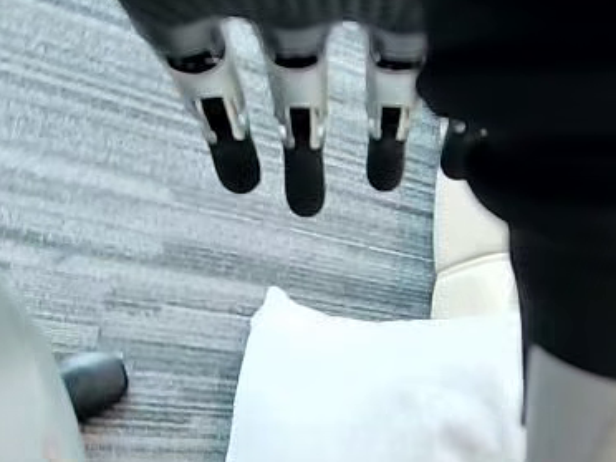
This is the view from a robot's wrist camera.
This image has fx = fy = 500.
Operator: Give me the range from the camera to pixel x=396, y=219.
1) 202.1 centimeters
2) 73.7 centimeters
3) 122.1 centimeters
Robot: 2)
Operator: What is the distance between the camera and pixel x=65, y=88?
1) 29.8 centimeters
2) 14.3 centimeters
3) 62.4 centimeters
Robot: 3)
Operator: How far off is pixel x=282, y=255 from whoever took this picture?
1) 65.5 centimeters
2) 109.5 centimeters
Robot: 1)
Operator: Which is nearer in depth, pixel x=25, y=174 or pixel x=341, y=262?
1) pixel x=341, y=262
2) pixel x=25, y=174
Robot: 2)
